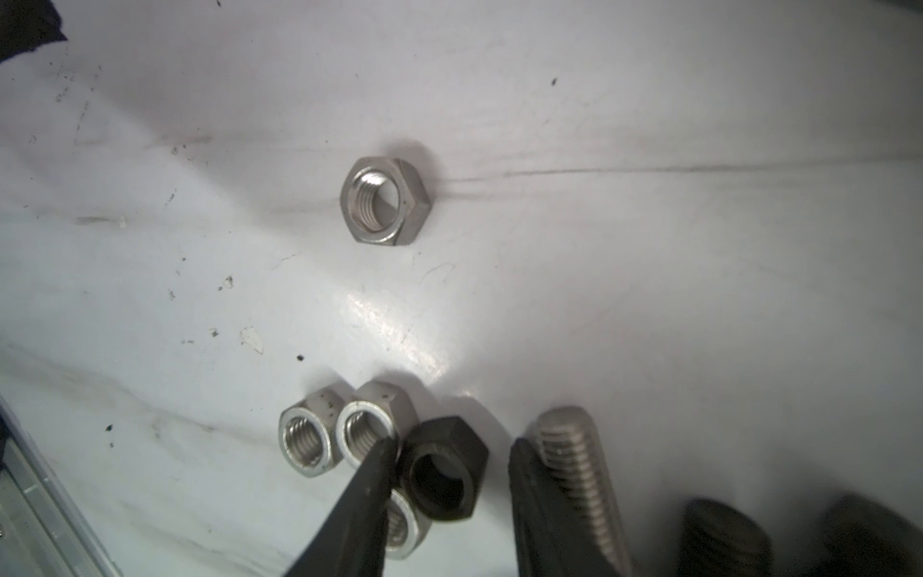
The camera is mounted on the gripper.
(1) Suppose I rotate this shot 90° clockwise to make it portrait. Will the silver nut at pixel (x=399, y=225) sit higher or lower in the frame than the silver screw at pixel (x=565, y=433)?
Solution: higher
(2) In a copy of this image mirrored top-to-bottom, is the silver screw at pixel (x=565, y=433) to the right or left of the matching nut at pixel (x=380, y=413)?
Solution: right
